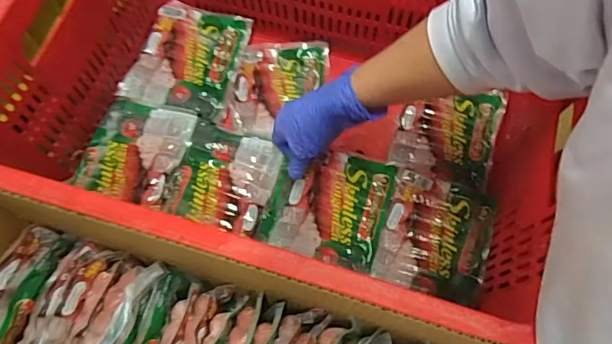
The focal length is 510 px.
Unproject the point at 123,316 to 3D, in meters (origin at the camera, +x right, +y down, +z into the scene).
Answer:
(-0.173, 0.137, 0.492)

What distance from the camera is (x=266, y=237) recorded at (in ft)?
1.971

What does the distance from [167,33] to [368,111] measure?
1.105 ft

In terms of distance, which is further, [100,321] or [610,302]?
[100,321]

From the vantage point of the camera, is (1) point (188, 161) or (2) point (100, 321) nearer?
(2) point (100, 321)

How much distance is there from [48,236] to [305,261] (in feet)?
0.946

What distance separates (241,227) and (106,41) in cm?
26.7

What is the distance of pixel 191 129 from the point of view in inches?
23.61

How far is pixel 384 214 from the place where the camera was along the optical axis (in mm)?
587

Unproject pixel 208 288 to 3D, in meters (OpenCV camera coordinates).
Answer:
(-0.097, 0.115, 0.511)

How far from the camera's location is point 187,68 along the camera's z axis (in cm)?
65.2

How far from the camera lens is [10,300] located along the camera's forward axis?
498 millimetres

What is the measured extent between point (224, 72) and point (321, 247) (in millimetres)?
262

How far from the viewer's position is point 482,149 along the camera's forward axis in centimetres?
62.7

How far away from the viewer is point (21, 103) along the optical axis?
1.602 ft

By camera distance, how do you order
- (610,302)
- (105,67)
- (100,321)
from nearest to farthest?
(610,302) → (100,321) → (105,67)

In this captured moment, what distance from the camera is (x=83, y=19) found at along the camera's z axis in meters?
0.543

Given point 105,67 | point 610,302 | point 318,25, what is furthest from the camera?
point 318,25

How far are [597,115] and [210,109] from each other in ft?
1.602

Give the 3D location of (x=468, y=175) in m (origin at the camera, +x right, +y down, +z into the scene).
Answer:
(0.200, 0.004, 0.618)

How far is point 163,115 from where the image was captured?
605mm

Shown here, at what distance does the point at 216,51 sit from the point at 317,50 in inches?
5.26

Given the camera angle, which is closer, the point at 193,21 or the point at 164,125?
the point at 164,125
